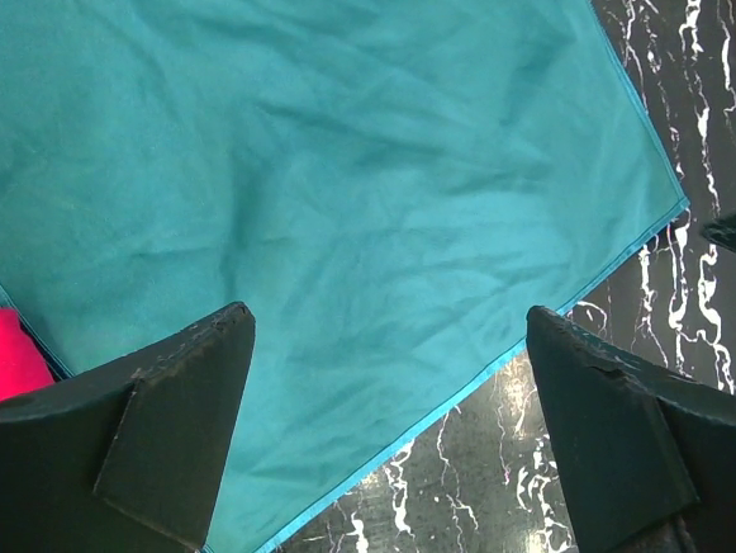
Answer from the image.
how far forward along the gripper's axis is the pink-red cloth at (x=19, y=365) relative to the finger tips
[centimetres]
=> 4.0 centimeters
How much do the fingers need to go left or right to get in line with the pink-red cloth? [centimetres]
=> 20.1 centimeters to the left
